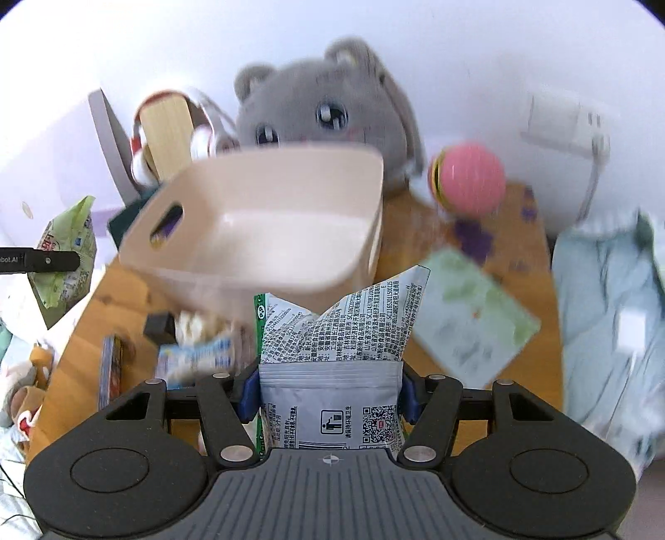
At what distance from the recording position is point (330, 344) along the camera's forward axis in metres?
0.10

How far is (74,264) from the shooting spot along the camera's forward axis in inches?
8.02

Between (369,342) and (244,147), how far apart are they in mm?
401

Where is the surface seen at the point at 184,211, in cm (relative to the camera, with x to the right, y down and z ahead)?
(-20.8, -11.6, 40.8)

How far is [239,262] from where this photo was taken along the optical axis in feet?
1.34

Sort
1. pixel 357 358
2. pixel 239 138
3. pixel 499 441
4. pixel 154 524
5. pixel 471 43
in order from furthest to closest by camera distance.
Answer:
pixel 239 138 → pixel 471 43 → pixel 357 358 → pixel 499 441 → pixel 154 524

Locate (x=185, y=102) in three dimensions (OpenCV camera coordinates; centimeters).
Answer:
(-24.0, -32.0, 41.5)

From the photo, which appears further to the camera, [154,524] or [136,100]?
[136,100]

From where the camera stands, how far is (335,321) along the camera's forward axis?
0.356 ft

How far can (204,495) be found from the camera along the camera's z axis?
0.04 meters

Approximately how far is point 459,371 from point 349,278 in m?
0.15

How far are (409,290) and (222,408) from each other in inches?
2.93

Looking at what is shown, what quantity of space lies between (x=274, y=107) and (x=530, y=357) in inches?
17.49

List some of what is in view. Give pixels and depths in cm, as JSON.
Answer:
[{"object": "wooden desk", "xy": [399, 220], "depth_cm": 39.5}, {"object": "silver snack bag", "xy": [333, 374], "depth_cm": 10.0}]

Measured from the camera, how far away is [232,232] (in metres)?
0.44

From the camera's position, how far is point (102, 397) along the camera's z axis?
30.3 centimetres

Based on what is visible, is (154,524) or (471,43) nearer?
(154,524)

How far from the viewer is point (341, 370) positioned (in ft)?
0.33
